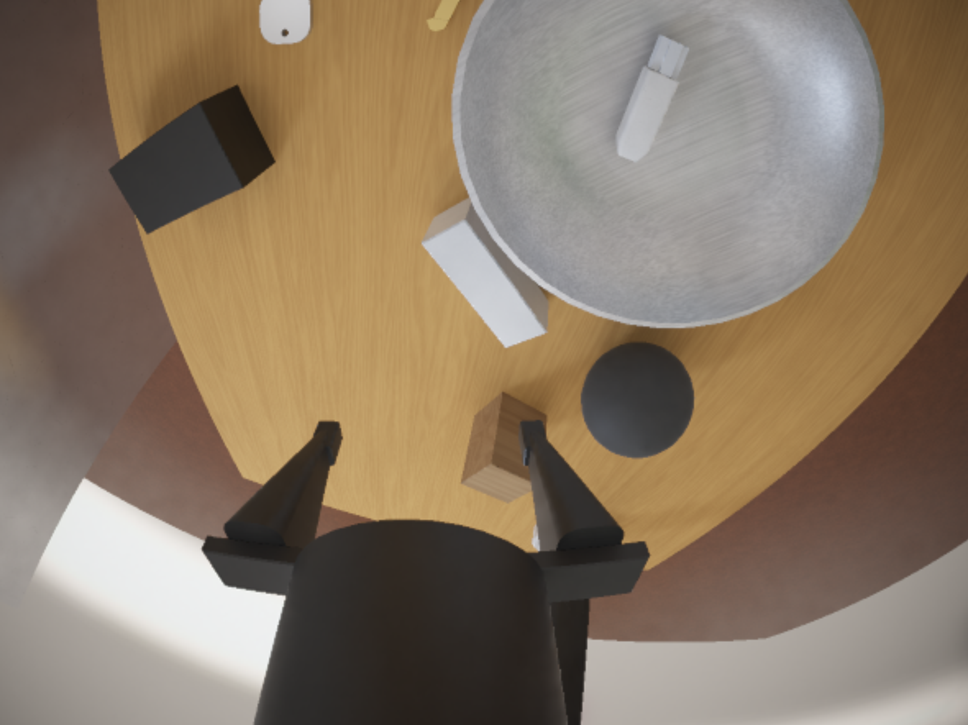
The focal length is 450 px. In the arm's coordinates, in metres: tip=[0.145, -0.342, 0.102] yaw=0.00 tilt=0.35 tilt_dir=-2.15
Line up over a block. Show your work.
Block: pixel (486, 274)
Going straight down, the gripper lands at: (466, 295)
Offset right in the picture ≈ 0.009 m
Offset up in the picture ≈ 0.014 m
Picture right, in the arm's axes = (cos(yaw), sin(yaw)) = (cos(0.00), sin(0.00)) = (1.000, 0.000)
Picture up, in the arm's axes = (-sin(yaw), cos(yaw)) = (0.000, 1.000)
Move = offset right · picture right + offset up · picture up = 0.009 · (1.000, 0.000) + 0.014 · (0.000, 1.000) = (0.009, 0.014) m
Target = tip + move = (0.145, -0.342) + (0.009, 0.014) = (0.154, -0.328) m
Distance to move = √(0.009² + 0.014²) = 0.017 m
Lined up before the move (within 0.02 m)? 0.017 < 0.02, so yes
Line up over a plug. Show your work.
Plug: pixel (650, 99)
Going straight down, the gripper lands at: (466, 295)
Offset right in the picture ≈ 0.071 m
Offset up in the picture ≈ 0.103 m
Picture right, in the arm's axes = (cos(yaw), sin(yaw)) = (cos(0.00), sin(0.00)) = (1.000, 0.000)
Picture up, in the arm's axes = (-sin(yaw), cos(yaw)) = (0.000, 1.000)
Move = offset right · picture right + offset up · picture up = 0.071 · (1.000, 0.000) + 0.103 · (0.000, 1.000) = (0.071, 0.103) m
Target = tip + move = (0.145, -0.342) + (0.071, 0.103) = (0.216, -0.239) m
Distance to move = √(0.071² + 0.103²) = 0.125 m
Lined up before the move (within 0.02 m)? 0.125 ≥ 0.02, so no
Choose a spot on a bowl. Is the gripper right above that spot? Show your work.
Bowl: pixel (719, 155)
Going straight down, the gripper lands at: (466, 295)
Offset right in the picture ≈ 0.111 m
Offset up in the picture ≈ 0.082 m
Picture right, in the arm's axes = (cos(yaw), sin(yaw)) = (cos(0.00), sin(0.00)) = (1.000, 0.000)
Picture up, in the arm's axes = (-sin(yaw), cos(yaw)) = (0.000, 1.000)
Move = offset right · picture right + offset up · picture up = 0.111 · (1.000, 0.000) + 0.082 · (0.000, 1.000) = (0.111, 0.082) m
Target = tip + move = (0.145, -0.342) + (0.111, 0.082) = (0.256, -0.260) m
Distance to move = √(0.111² + 0.082²) = 0.138 m
Lined up (within 0.02 m)? 0.138 ≥ 0.02, so no
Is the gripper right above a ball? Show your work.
Ball: pixel (637, 399)
Going straight down, the gripper lands at: (466, 295)
Offset right in the picture ≈ 0.092 m
Offset up in the picture ≈ -0.031 m
Picture right, in the arm's axes = (cos(yaw), sin(yaw)) = (cos(0.00), sin(0.00)) = (1.000, 0.000)
Picture up, in the arm's axes = (-sin(yaw), cos(yaw)) = (0.000, 1.000)
Move = offset right · picture right + offset up · picture up = 0.092 · (1.000, 0.000) + (-0.031) · (0.000, 1.000) = (0.092, -0.031) m
Target = tip + move = (0.145, -0.342) + (0.092, -0.031) = (0.237, -0.373) m
Distance to move = √(0.092² + (-0.031)²) = 0.097 m
Lined up (within 0.02 m)? 0.097 ≥ 0.02, so no
